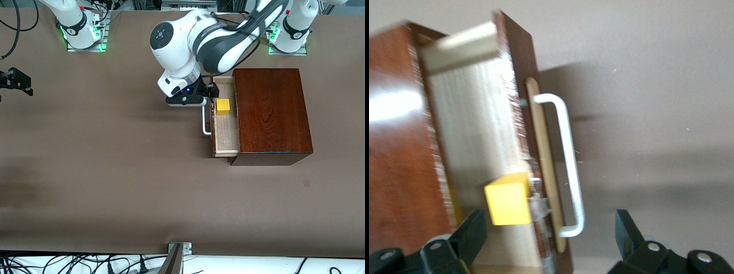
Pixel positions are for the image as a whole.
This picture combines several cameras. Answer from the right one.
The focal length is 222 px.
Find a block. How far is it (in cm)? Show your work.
Location: (507, 198)
Endpoints: (505, 175), (509, 224)
Apparent size = √((509 - 505)² + (224 - 175)²) = 49 px
Real size ≈ 5.9 cm
Depth = focal length × real size / apparent size = 222 × 5.9 / 49 = 26.7 cm
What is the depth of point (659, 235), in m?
0.37
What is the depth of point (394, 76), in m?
0.23
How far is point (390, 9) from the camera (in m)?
0.48
